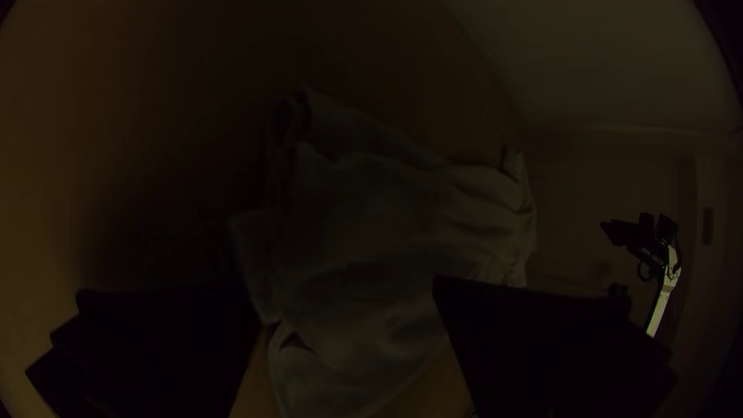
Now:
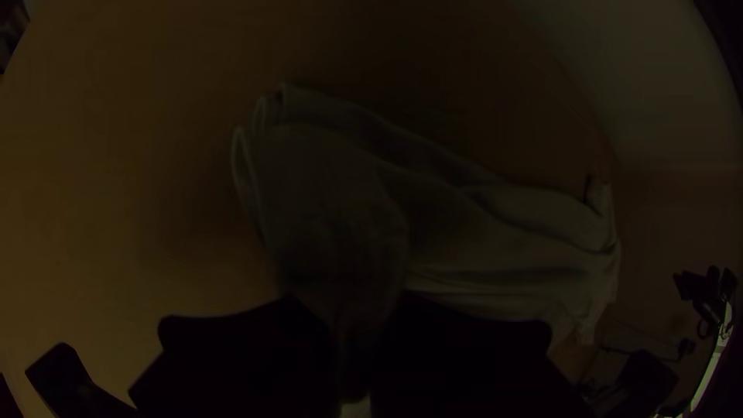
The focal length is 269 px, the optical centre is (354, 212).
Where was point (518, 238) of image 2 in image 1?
[397, 205]
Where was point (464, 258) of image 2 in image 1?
[317, 241]
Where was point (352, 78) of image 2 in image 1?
[166, 34]
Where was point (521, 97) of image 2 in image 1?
[402, 47]
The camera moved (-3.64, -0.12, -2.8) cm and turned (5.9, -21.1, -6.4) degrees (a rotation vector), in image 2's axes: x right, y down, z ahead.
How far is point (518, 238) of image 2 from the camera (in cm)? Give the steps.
In image 1: (397, 205)
Lens distortion: too large to triangulate
Depth by eye ≈ 15.7 cm
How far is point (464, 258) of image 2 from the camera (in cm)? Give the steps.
In image 1: (317, 241)
Lens distortion: too large to triangulate
Depth by eye ≈ 13.5 cm
